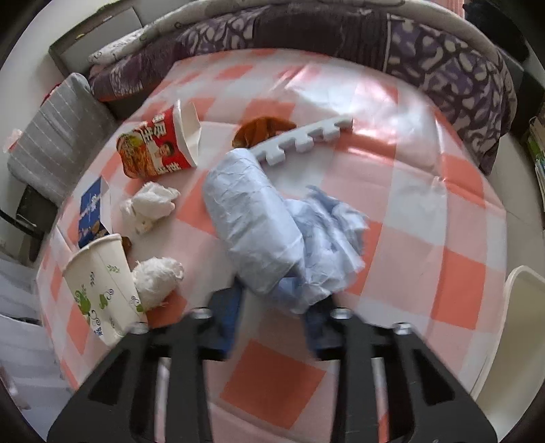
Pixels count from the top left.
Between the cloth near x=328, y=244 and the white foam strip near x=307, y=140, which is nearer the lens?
cloth
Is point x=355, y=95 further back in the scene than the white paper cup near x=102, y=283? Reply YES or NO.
YES
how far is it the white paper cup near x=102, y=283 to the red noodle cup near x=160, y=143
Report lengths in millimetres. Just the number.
141
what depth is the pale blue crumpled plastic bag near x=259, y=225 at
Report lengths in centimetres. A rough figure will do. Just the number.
10
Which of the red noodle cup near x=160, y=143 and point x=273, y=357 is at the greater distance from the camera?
red noodle cup near x=160, y=143
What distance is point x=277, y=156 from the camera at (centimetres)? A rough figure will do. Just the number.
17
